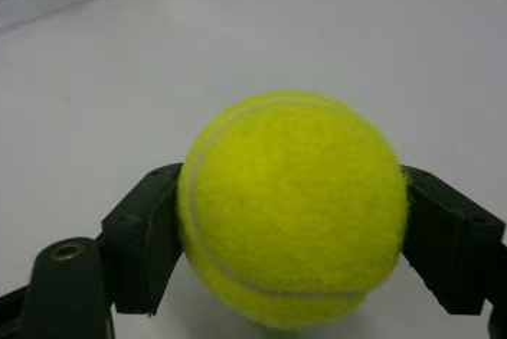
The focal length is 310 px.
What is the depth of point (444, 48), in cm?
20.7
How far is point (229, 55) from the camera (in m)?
0.194
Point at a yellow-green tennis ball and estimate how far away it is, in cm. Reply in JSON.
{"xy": [293, 192], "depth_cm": 7.0}
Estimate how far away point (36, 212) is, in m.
0.140
